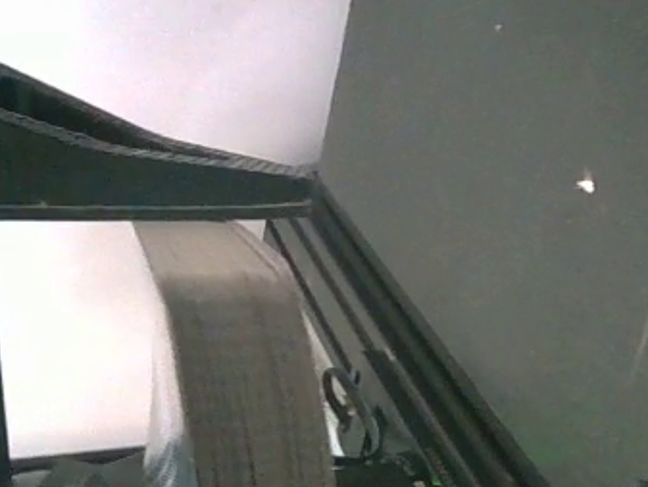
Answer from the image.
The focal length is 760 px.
> Work out which of the spot at pixel (545, 484) and the spot at pixel (270, 79) is closer to the camera.
Options: the spot at pixel (545, 484) | the spot at pixel (270, 79)
the spot at pixel (545, 484)
> For this image, is the camera closer to the spot at pixel (341, 68) or not, when compared with the spot at pixel (408, 303)?
Options: Yes | No
No
> So how far is the spot at pixel (408, 303) from the spot at pixel (341, 68)?
Options: 16.8 cm | 30.5 cm
16.8 cm
> How far is it from the spot at pixel (270, 79) over to the spot at pixel (545, 484)?
Options: 36.5 cm | 18.6 cm
36.5 cm
> Give the 3D distance separating the spot at pixel (91, 360) and the spot at pixel (522, 35).
Options: 12.7 cm | 46.5 cm | 19.6 cm | 30.2 cm
46.5 cm
